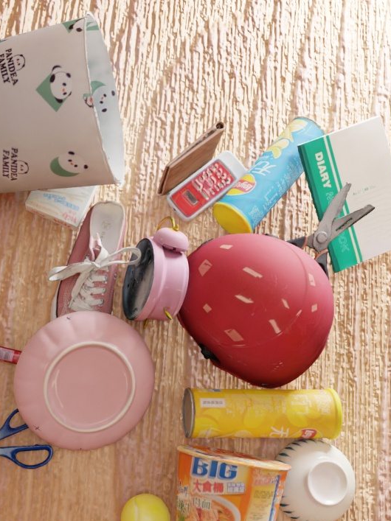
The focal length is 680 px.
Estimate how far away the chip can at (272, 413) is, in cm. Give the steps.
Edges: (182, 413), (343, 414)
Actual size parallel to the image plane ≈ 22.4 cm
Size in the image = sqrt((343 - 182)^2 + (414 - 413)^2) = 161 px
Distance from the camera = focal length * actual size / size in the image = 680 * 22.4 / 161 = 94.6 cm
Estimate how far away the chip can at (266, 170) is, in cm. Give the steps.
Edges: (318, 125), (222, 228)
Actual size parallel to the image plane ≈ 21.7 cm
Size in the image = sqrt((318 - 222)^2 + (228 - 125)^2) = 141 px
Distance from the camera = focal length * actual size / size in the image = 680 * 21.7 / 141 = 104.7 cm
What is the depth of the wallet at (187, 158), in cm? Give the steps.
Edges: (158, 186), (224, 131)
Actual size parallel to the image plane ≈ 12.8 cm
Size in the image = sqrt((224 - 158)^2 + (186 - 131)^2) = 86 px
Distance from the camera = focal length * actual size / size in the image = 680 * 12.8 / 86 = 101.2 cm
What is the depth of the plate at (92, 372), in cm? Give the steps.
Edges: (13, 380), (154, 380)
Actual size parallel to the image plane ≈ 18.9 cm
Size in the image = 154 - 13 = 141 px
Distance from the camera = focal length * actual size / size in the image = 680 * 18.9 / 141 = 91.1 cm
